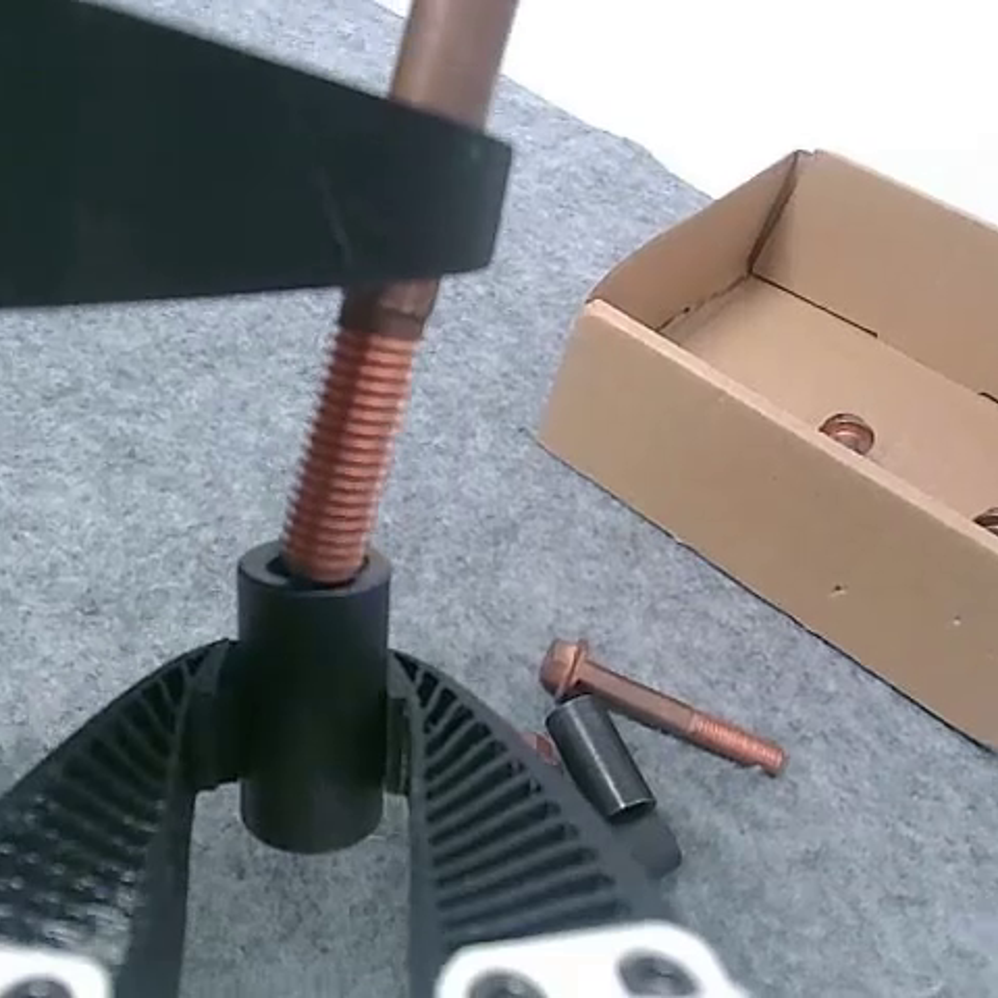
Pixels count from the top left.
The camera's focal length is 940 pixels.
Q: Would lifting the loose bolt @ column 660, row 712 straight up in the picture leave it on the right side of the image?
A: Yes.
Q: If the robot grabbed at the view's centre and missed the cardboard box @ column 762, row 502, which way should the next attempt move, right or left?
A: Right.
